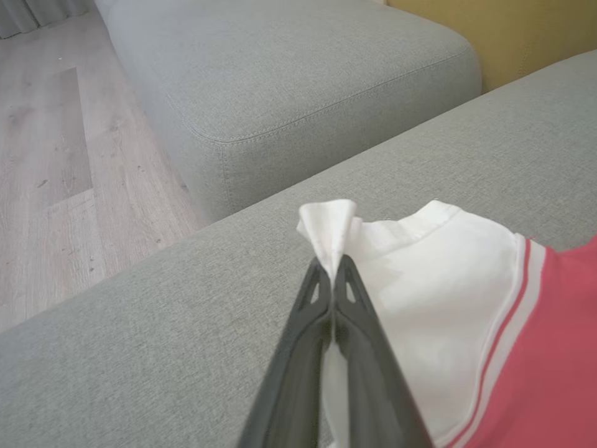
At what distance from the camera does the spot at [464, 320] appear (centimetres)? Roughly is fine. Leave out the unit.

14

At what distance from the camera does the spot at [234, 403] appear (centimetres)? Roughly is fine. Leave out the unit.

16

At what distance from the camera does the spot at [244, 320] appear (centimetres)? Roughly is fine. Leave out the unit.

19

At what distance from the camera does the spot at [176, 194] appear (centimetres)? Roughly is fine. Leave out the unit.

88

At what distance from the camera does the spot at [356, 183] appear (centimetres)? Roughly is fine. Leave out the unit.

27

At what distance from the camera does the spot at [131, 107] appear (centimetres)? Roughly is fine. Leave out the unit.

129

